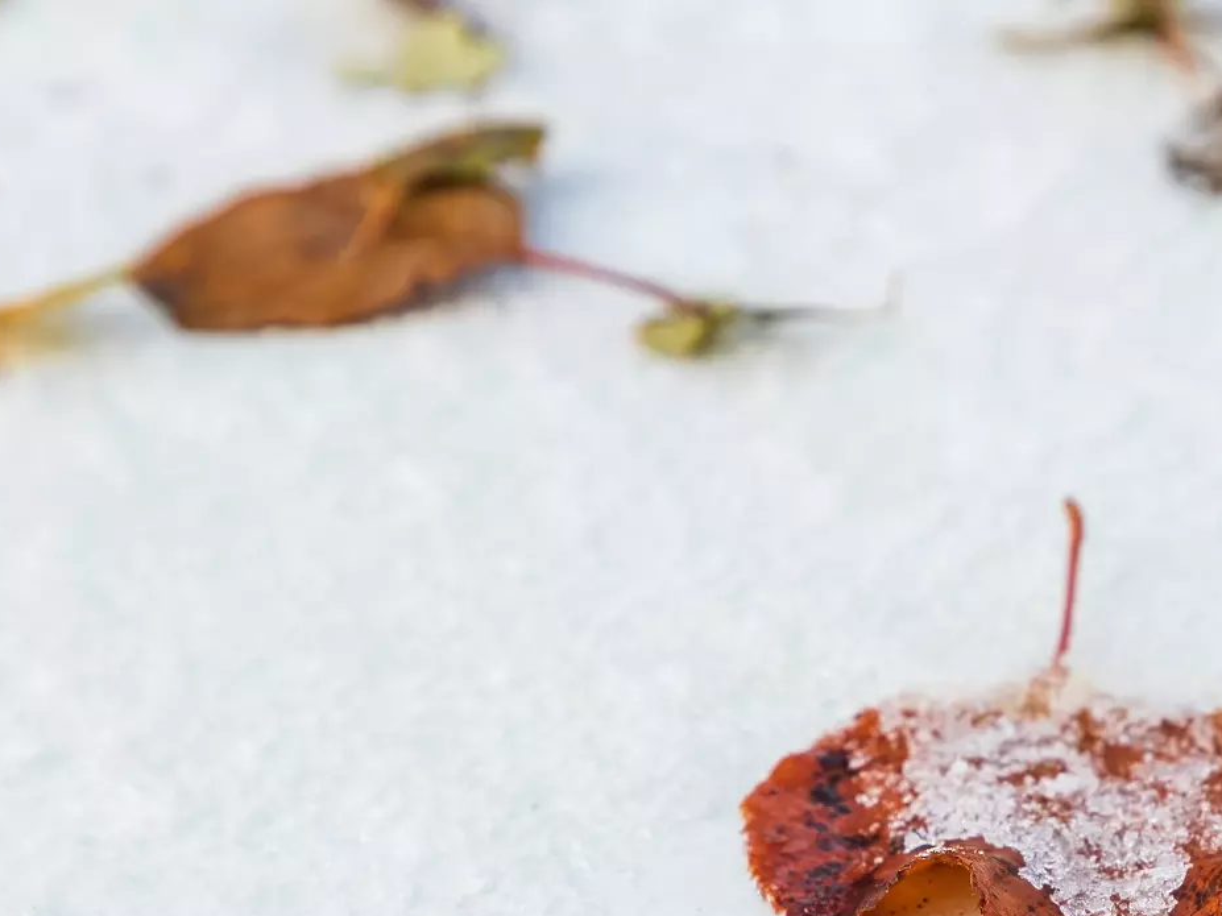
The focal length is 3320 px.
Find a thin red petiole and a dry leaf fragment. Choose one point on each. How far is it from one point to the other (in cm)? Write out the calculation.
Thin red petiole: pixel (1071, 581), depth ≈ 31.6 cm
Dry leaf fragment: pixel (1043, 829), depth ≈ 30.3 cm
Offset across the image ≈ 2.4 cm
Depth offset = 31.6 - 30.3 = 1.3 cm
Distance = sqrt(offset across the image^2 + depth offset^2) = sqrt(2.4^2 + 1.3^2) = 2.7 cm
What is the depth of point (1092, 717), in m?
0.32
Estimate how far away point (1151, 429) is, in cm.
35.7
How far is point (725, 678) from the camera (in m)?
0.33
